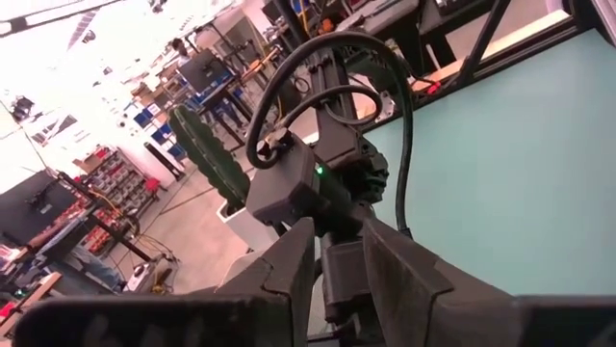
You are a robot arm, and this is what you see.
What's the camera depth reading for the surface at (221, 170)? 594 mm
please estimate depth for the surface at (471, 112) 624 mm
Which of these two is further from the camera: the surface at (421, 281), the surface at (156, 182)? The surface at (156, 182)
Looking at this photo, what's the depth of the surface at (477, 312)? 45 mm
